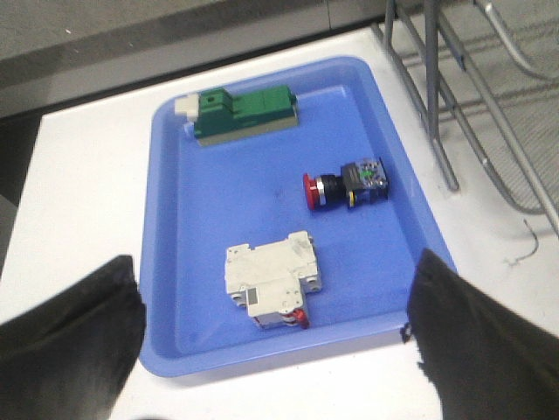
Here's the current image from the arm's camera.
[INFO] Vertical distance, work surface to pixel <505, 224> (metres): 0.000
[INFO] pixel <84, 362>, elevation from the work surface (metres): 0.276
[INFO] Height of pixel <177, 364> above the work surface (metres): 0.030
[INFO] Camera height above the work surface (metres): 0.351
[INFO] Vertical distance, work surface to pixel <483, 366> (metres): 0.263
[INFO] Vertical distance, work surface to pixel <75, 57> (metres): 0.066
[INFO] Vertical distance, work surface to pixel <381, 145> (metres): 0.019
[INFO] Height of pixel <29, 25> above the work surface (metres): 0.092
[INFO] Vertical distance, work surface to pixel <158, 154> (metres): 0.028
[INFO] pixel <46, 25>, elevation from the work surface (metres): 0.092
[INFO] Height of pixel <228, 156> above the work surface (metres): 0.000
